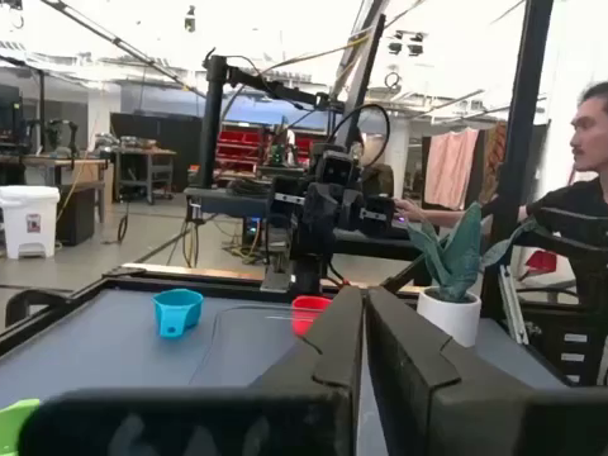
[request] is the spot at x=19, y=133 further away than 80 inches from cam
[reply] Yes.
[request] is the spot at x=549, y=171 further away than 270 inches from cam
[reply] No.
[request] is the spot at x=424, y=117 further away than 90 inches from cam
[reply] Yes.
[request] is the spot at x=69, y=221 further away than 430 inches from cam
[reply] No.
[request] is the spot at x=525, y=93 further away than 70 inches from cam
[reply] No.
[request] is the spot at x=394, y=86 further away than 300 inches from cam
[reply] No.
